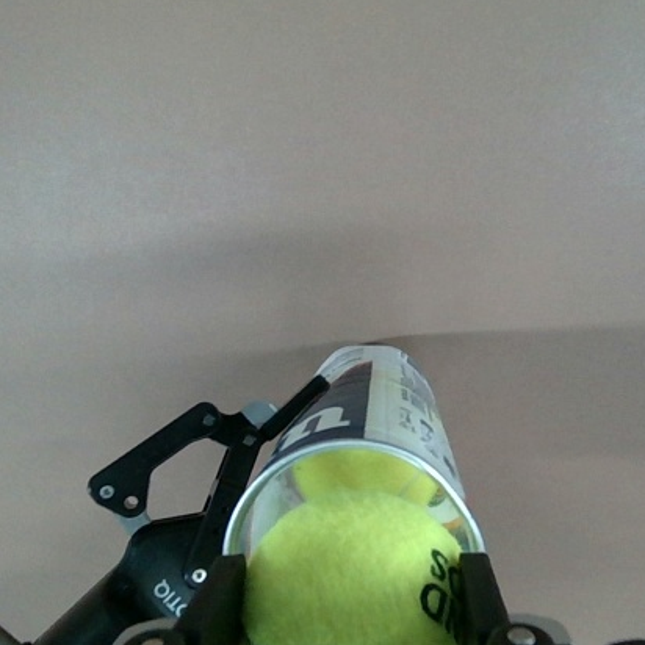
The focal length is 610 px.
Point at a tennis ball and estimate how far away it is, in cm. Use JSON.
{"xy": [331, 470], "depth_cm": 17.3}
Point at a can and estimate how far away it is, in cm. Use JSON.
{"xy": [373, 434], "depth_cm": 17.8}
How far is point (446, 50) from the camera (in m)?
0.32
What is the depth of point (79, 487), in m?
0.44
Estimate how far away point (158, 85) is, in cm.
34.9
